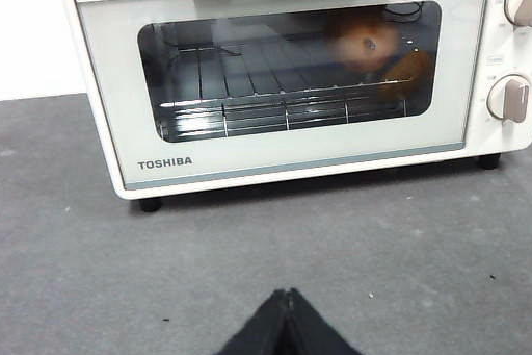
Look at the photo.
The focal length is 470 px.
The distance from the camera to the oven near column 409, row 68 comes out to 14.4 in.
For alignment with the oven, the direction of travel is right.
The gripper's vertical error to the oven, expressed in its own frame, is 1.8 in up.
